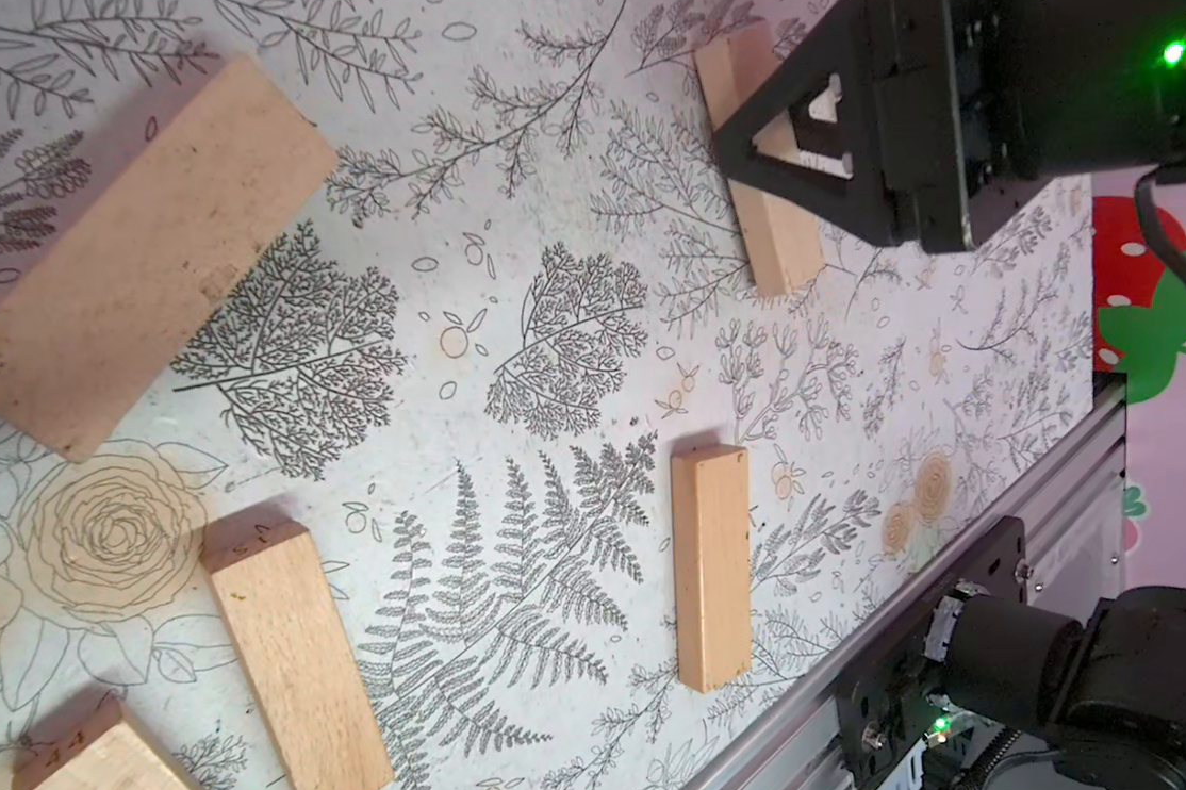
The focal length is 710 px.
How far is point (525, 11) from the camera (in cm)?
21.6
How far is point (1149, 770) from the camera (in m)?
0.318
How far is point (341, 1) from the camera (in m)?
0.184
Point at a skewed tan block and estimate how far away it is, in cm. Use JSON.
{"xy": [70, 350], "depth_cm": 14.7}
